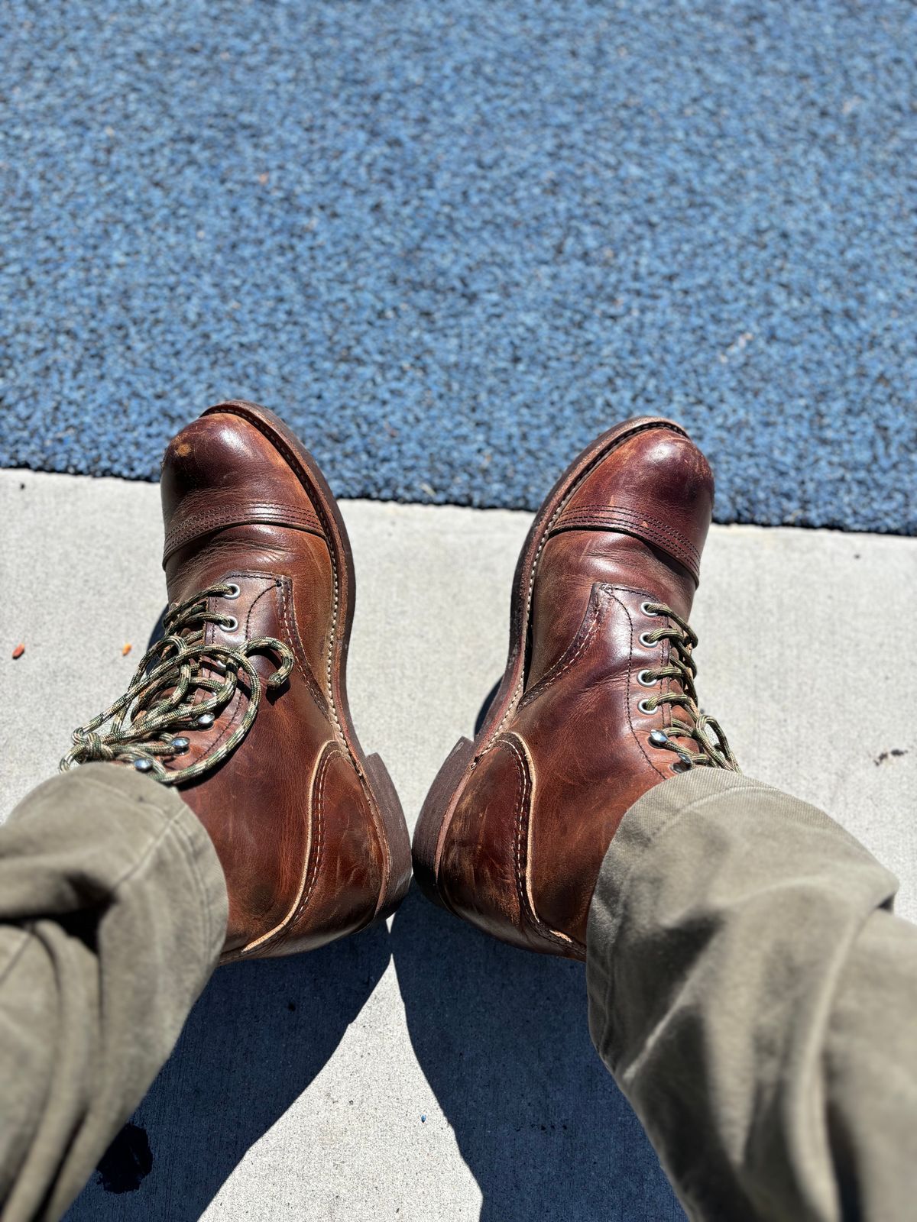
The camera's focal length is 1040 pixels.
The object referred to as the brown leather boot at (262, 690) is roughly 287 mm long.
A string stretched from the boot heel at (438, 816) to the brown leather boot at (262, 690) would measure 119 mm.
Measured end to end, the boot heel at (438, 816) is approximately 86 mm.
